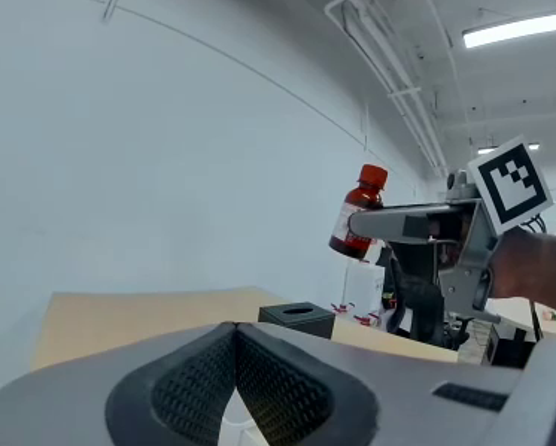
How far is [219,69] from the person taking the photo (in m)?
1.088

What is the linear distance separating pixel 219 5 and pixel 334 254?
2077 millimetres

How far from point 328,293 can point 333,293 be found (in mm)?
74

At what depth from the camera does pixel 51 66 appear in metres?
0.499

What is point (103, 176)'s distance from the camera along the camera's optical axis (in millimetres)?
722

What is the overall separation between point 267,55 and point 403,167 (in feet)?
9.703

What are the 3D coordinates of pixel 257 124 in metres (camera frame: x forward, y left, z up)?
(1.299, 0.114, 0.602)

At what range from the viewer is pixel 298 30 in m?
1.606

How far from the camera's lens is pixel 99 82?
25.94 inches

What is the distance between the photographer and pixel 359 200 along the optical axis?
24.5cm

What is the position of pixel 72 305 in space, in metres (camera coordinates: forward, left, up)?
(0.534, 0.664, -0.288)

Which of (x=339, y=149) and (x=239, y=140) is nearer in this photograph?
(x=239, y=140)

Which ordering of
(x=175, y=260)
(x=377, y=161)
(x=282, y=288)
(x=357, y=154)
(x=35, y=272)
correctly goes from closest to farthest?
(x=35, y=272), (x=175, y=260), (x=282, y=288), (x=357, y=154), (x=377, y=161)

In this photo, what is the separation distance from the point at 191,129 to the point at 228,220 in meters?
0.512

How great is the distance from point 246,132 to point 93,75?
0.849 meters

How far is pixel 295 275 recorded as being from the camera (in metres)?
1.611

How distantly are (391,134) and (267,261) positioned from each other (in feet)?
9.256

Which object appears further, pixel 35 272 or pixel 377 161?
pixel 377 161

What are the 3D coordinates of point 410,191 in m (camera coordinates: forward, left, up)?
(3.779, -2.342, 0.523)

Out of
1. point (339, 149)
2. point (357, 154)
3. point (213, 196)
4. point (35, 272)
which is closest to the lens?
point (35, 272)

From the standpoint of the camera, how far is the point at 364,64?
2.519 m

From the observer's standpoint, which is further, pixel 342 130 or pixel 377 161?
pixel 377 161

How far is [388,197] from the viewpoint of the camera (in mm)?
2908
